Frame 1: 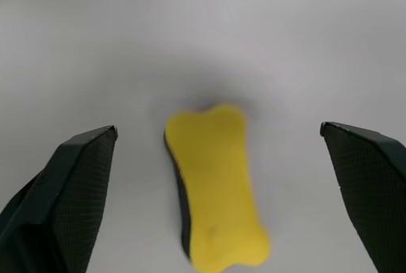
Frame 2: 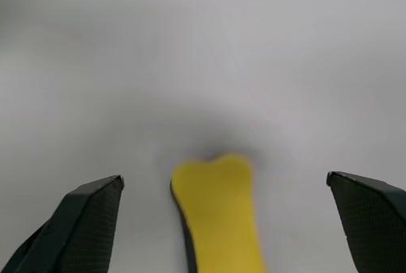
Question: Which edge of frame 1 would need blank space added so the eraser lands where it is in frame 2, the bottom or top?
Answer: Top

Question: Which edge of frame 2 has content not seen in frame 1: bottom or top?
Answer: Top

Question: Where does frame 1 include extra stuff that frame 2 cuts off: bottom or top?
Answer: Bottom

